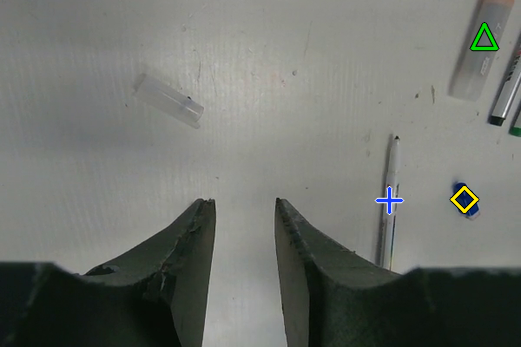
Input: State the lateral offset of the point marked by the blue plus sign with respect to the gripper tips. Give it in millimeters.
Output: 123 to the right
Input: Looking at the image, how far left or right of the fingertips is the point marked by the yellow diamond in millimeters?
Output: 200 to the right
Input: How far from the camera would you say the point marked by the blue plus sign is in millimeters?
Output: 288
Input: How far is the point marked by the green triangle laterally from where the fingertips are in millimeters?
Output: 185 to the right
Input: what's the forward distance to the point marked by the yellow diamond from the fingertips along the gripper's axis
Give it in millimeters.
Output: 93
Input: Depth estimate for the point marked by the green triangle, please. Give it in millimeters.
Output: 261
